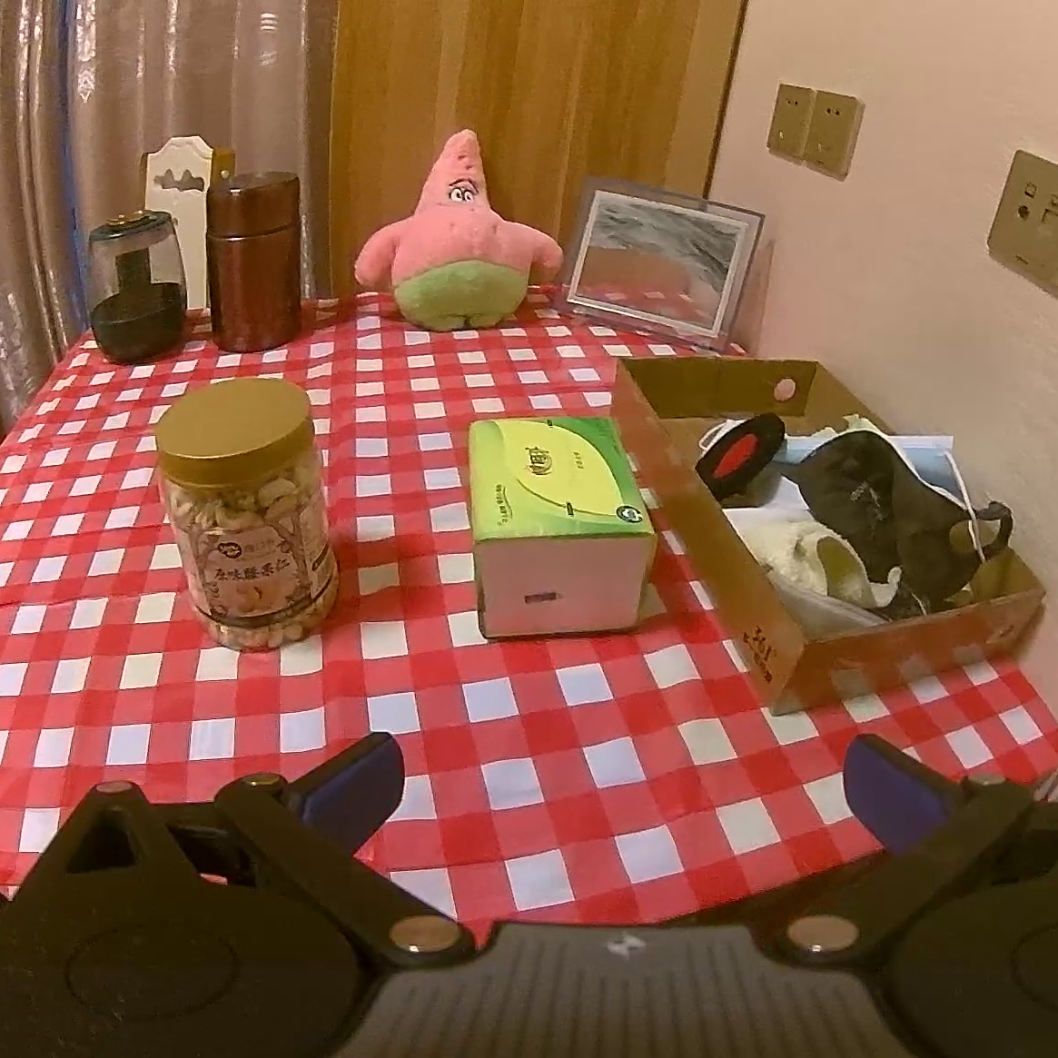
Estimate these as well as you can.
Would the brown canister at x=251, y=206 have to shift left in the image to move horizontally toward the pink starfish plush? No
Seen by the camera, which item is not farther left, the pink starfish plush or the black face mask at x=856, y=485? The black face mask
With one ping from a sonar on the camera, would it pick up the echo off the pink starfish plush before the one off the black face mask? No
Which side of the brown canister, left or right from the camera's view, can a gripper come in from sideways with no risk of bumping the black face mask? Left
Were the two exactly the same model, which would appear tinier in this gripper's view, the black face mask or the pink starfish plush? The pink starfish plush
